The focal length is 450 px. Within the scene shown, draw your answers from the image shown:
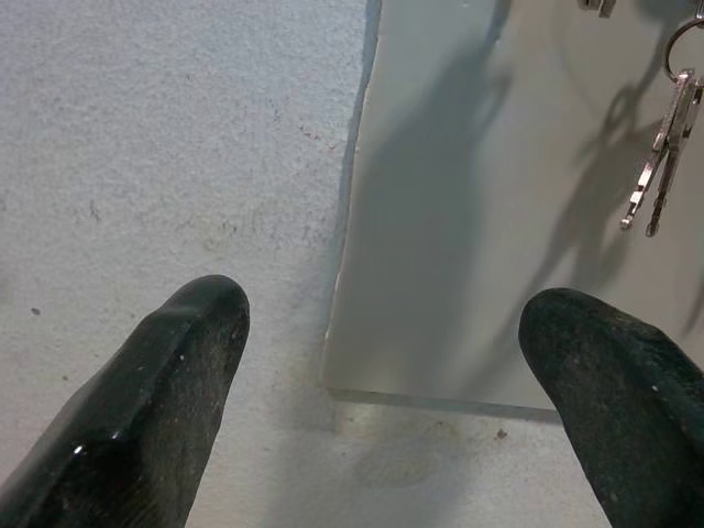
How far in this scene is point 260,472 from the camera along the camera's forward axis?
21.7 cm

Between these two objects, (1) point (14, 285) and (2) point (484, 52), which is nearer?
(2) point (484, 52)

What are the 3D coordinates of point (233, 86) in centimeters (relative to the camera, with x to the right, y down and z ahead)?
(-4.6, -6.3, 16.3)

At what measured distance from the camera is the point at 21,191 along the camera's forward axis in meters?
0.172

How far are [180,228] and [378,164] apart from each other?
8.3cm

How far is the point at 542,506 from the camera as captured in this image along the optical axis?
229 millimetres

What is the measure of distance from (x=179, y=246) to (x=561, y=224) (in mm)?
154

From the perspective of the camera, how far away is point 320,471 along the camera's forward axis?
218 mm

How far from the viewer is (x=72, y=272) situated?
0.598 feet

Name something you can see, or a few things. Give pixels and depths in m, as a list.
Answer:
- grey panel [494,197]: 0.176 m

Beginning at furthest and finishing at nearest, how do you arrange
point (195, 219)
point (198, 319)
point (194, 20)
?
1. point (195, 219)
2. point (194, 20)
3. point (198, 319)

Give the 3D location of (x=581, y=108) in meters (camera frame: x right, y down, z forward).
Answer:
(0.082, -0.056, 0.165)

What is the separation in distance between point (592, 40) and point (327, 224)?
0.383 feet

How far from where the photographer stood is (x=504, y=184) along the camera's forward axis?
17.4 centimetres

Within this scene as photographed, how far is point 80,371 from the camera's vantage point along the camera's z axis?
0.645 feet

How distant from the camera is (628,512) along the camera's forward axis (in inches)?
2.73

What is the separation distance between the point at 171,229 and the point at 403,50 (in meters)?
0.112

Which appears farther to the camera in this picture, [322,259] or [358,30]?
[322,259]
